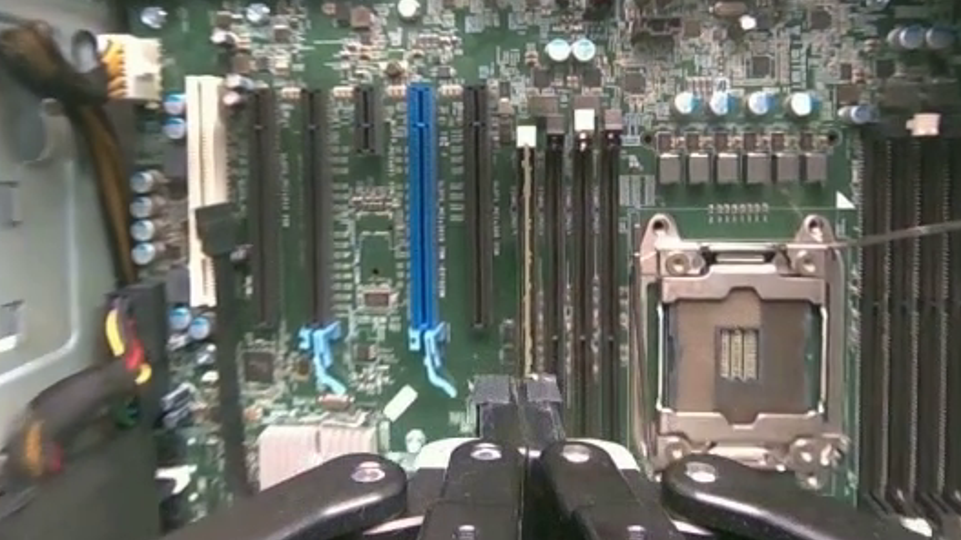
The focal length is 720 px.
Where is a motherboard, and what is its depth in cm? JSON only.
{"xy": [522, 170], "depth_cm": 26.9}
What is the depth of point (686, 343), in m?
0.265
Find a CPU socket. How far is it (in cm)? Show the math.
Location: (744, 384)
Edges: (633, 351), (845, 351)
Size in pixels = 845 - 633 = 212 px
True size: about 7.8 cm
Depth = focal length * true size / size in pixels = 720 * 7.8 / 212 = 26.5 cm
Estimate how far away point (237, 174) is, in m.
0.279
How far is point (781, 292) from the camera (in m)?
0.259
